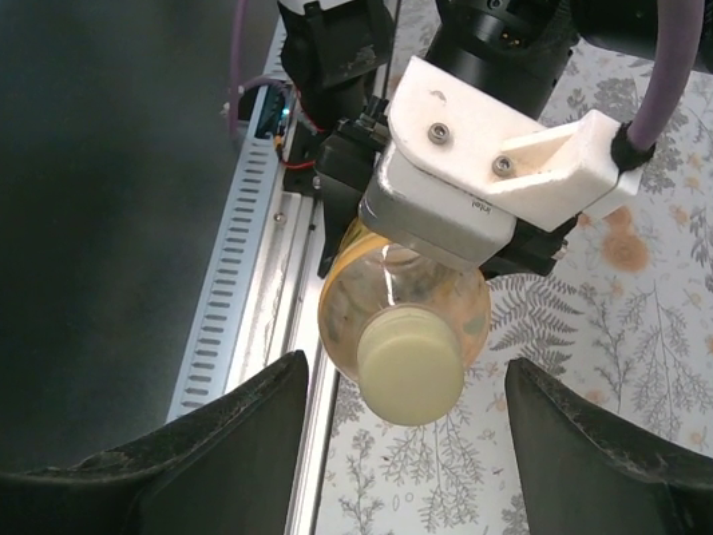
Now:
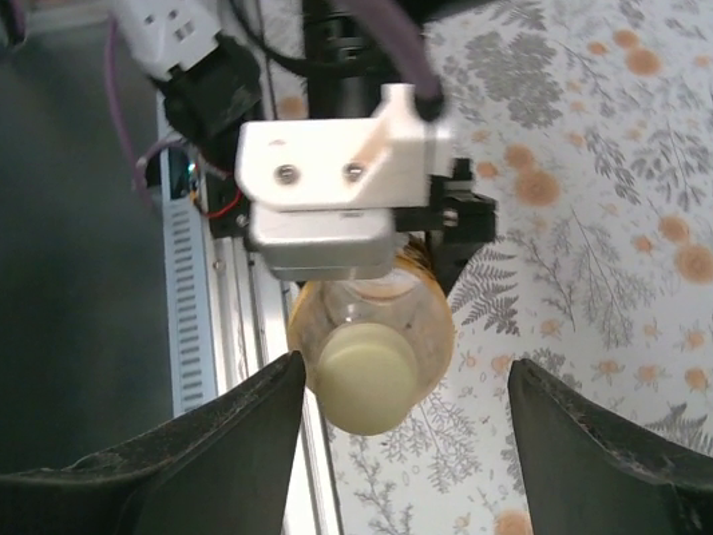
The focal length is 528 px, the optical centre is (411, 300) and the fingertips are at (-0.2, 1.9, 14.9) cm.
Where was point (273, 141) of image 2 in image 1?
[437, 92]
